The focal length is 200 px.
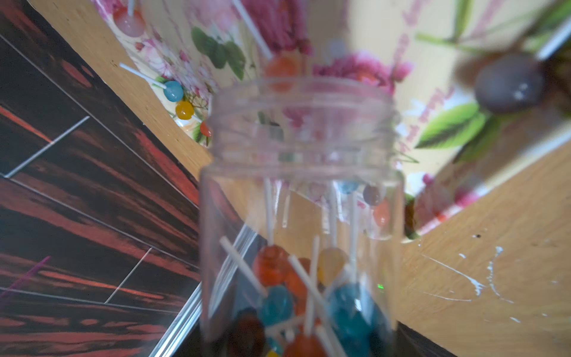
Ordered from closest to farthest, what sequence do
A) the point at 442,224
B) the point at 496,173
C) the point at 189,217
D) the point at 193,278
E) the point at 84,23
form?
the point at 496,173 < the point at 442,224 < the point at 84,23 < the point at 189,217 < the point at 193,278

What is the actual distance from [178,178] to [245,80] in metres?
0.372

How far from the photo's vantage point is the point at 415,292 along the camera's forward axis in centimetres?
22.0

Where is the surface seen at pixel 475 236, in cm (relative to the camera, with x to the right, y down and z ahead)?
(10.1, 2.9, 11.1)

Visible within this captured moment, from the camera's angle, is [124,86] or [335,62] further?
[124,86]

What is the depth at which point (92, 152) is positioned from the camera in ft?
0.951

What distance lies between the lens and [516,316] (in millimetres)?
151

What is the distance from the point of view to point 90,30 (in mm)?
168

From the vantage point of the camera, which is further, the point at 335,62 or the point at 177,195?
the point at 177,195

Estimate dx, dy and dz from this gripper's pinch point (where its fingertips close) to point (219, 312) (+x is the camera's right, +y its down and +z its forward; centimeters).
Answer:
(-2.3, -1.1, -3.1)

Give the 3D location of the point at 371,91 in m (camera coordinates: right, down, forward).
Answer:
(0.029, -0.031, 0.074)

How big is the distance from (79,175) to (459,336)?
552 mm

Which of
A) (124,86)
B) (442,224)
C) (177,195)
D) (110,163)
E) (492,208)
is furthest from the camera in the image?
(177,195)

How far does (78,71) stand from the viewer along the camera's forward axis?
256 mm

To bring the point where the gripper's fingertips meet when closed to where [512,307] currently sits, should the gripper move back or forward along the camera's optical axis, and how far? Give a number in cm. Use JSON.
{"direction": "forward", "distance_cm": 4.8}

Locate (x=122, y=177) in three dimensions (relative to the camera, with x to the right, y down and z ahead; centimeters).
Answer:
(-28.1, -0.5, 32.9)

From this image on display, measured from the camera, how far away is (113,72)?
0.208 m

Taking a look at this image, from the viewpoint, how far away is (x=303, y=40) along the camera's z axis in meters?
0.075

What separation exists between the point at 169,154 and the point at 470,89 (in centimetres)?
42.9

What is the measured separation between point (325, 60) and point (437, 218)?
8.1 cm

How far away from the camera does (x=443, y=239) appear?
0.419 feet

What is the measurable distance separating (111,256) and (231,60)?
0.417 m

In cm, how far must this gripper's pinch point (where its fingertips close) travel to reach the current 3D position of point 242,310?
4.1

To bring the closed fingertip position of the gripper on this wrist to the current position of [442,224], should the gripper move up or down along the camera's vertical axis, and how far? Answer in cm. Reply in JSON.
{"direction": "up", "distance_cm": 2.6}

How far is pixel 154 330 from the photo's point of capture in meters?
0.470

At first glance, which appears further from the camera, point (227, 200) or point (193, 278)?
point (193, 278)

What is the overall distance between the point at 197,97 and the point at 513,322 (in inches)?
11.73
